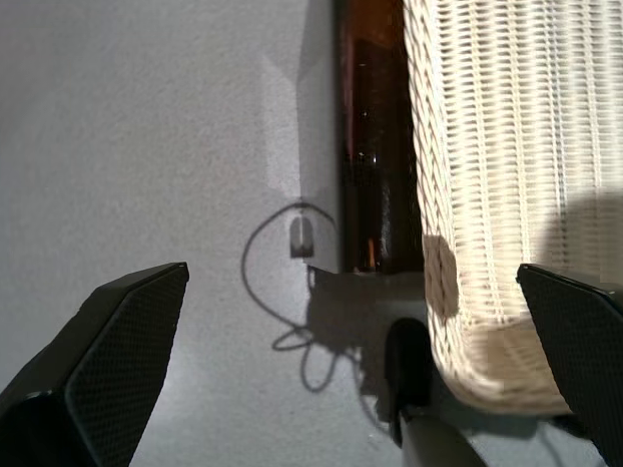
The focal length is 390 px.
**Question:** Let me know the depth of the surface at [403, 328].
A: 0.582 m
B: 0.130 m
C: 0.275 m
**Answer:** A: 0.582 m

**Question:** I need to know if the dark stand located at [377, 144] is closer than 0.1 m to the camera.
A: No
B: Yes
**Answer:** A: No

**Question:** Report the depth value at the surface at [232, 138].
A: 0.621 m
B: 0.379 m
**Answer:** A: 0.621 m

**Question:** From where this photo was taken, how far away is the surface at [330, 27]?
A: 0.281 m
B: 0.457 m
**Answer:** A: 0.281 m

